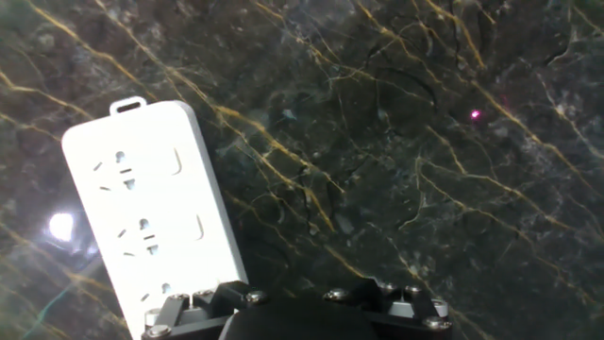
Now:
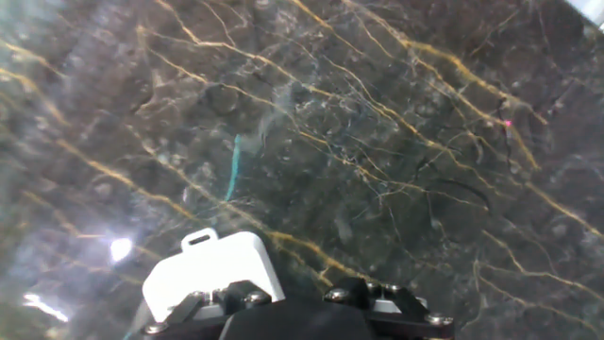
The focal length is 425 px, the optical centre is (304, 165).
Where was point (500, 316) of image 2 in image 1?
[439, 218]
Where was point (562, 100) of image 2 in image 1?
[510, 2]
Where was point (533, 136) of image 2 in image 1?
[481, 34]
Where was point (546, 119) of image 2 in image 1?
[494, 19]
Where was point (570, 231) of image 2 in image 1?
[511, 135]
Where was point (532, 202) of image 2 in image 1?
[476, 101]
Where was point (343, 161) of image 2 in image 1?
[297, 39]
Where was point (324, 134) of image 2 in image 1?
[280, 8]
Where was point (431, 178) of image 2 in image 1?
[382, 67]
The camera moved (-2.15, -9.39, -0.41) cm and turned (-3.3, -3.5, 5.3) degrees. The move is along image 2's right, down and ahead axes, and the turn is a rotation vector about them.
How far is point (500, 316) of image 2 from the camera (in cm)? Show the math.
Same point in image 1: (439, 218)
Lens distortion: small
Corrected for the turn = (439, 218) rotated by (3.3, 3.5, -5.3) degrees = (471, 180)
Shift in y = 180 - 316 = -136 px
Pixels from centre = 180 - 165 = 15 px
Depth = (focal length × move down - pixels from centre × move ahead) / shift = (425 × (-9.39) - 15 × (-0.41)) / (-136) = (-3990.75 - (-6.15)) / (-136) = -3984.6 / (-136) = 29.3 cm
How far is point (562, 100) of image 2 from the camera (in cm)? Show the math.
Same point in image 1: (510, 2)
Lens distortion: small
Corrected for the turn = (510, 2) rotated by (3.3, 3.5, -5.3) degrees = (531, -53)
Shift in y = -53 - 100 = -153 px
Pixels from centre = -53 - 165 = -218 px
Depth = (focal length × move down - pixels from centre × move ahead) / shift = (425 × (-9.39) - (-218) × (-0.41)) / (-153) = (-3990.75 - 89.38) / (-153) = -4080.13 / (-153) = 26.7 cm
